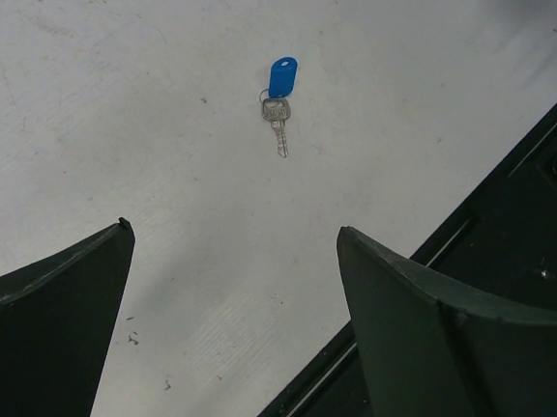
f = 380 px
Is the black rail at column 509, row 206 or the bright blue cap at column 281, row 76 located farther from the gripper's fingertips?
black rail
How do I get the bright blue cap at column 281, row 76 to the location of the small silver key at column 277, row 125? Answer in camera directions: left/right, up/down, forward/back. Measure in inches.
0.1 left, then 1.4 down, then 1.0 forward
